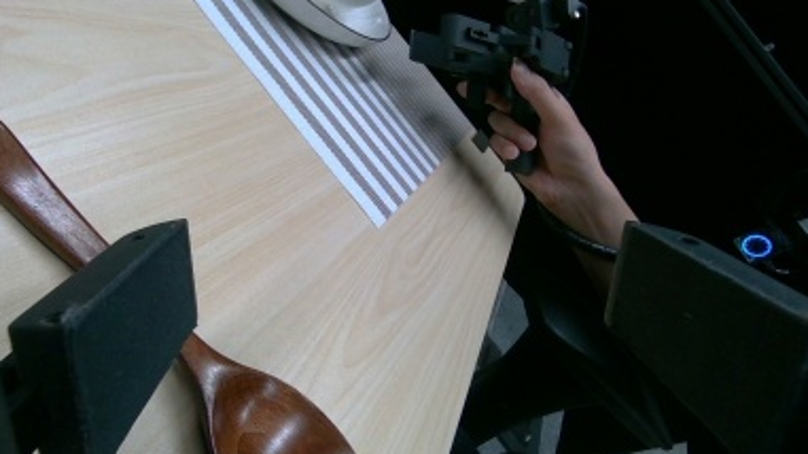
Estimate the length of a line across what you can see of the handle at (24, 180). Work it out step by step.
Physical size ~ 1.6 cm
Opposite edges: (0, 203), (39, 167)
Size in the image = sqrt((39 - 0)**2 + (203 - 167)**2) = 53 px
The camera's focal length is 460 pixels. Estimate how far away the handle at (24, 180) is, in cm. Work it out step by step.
Distance from the camera = focal length * physical size / size in the image = 460 * 1.6 / 53 = 13.9 cm
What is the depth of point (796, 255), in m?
1.066
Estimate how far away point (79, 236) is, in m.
0.147
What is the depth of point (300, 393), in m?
0.165
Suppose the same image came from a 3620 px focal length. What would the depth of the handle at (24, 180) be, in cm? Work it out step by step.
Distance from the camera = focal length * physical size / size in the image = 3620 * 1.6 / 53 = 109.3 cm
